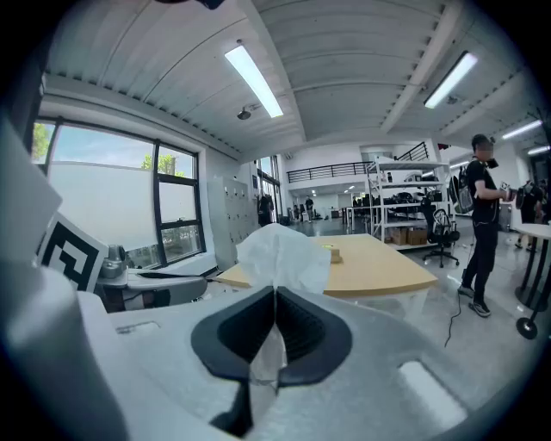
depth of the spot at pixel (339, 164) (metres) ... 4.69
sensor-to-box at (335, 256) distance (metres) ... 0.63
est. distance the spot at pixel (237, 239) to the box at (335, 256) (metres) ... 2.20
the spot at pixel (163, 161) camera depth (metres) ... 1.71
